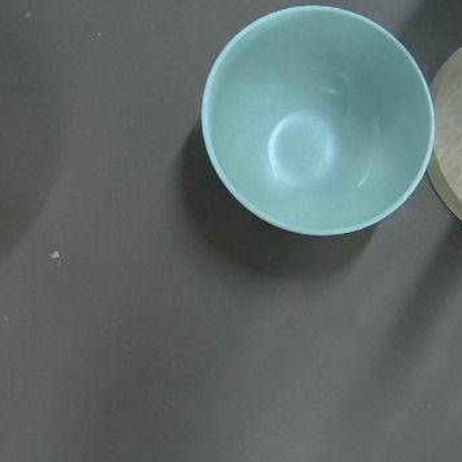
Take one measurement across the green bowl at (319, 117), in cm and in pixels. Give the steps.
True size ≈ 13.3 cm
Edges: (202, 120), (433, 120)
Apparent size = 433 - 202 = 231 px
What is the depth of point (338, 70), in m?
0.379
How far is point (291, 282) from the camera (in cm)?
39.5
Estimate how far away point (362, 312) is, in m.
0.398
